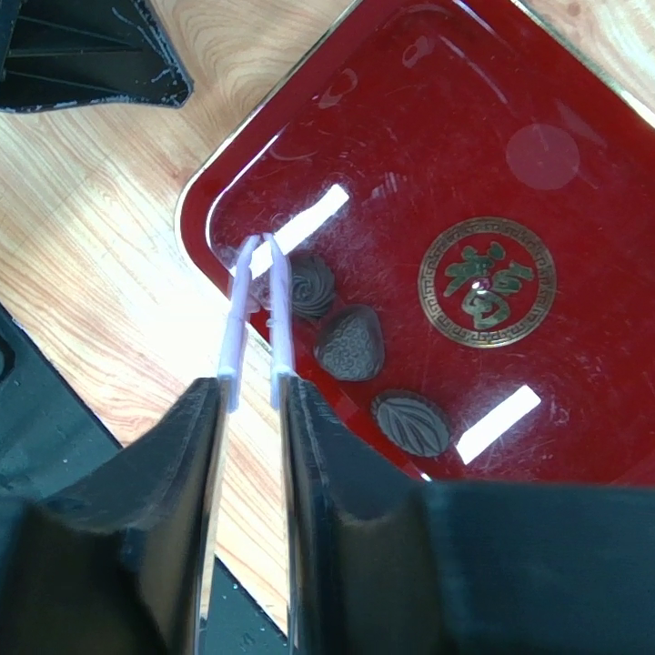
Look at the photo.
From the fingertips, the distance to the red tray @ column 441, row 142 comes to 6.3 in.
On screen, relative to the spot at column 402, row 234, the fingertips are lower.
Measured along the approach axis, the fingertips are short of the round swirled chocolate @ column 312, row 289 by 3.9 in.
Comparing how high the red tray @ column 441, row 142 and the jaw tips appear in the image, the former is higher.
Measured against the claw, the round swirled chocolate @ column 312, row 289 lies right.
